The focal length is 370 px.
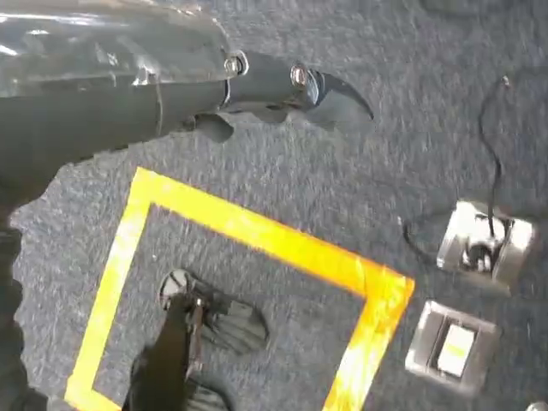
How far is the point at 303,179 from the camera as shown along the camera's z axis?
2.206ft

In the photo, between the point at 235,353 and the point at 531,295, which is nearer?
the point at 531,295

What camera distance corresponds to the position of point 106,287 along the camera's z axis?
83.1 centimetres

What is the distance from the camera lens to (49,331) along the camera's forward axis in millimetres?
892

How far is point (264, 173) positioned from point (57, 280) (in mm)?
589

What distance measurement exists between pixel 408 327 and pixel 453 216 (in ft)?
0.65

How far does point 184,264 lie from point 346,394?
15.59 inches

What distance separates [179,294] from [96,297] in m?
0.27

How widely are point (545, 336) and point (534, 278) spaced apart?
3.48 inches

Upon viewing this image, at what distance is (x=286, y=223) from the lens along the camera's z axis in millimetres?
683

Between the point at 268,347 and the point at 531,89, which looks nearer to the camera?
the point at 531,89

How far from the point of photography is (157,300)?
783 millimetres

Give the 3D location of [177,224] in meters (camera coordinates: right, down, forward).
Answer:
(-0.200, 0.040, 0.765)

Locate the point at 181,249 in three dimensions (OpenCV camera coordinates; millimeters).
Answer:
(-190, 91, 761)

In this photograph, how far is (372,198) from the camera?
2.065ft

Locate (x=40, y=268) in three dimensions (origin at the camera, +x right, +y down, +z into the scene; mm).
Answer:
(-577, 156, 904)

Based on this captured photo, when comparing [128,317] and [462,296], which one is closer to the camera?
[462,296]

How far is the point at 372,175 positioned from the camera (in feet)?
2.07

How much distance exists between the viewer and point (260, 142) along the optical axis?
70.4 centimetres

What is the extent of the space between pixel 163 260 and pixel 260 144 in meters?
0.32

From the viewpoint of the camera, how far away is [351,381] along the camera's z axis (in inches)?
25.22
